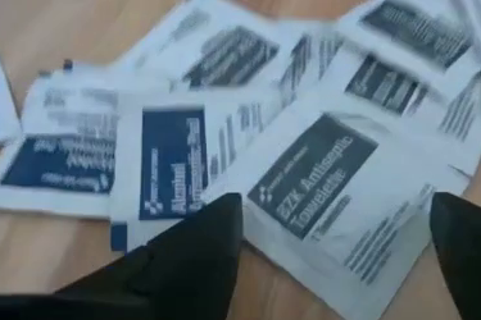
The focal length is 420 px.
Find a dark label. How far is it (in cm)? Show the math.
Position in the image: (296, 190)
Opposite edges: (286, 150), (339, 193)
Apparent size = sqrt((339 - 286)^2 + (193 - 150)^2) = 68 px
True size: about 2.0 cm
Depth = focal length * true size / apparent size = 420 * 2.0 / 68 = 12.4 cm
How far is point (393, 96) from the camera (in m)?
0.136
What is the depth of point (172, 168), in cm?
12.3
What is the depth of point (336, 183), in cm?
12.0
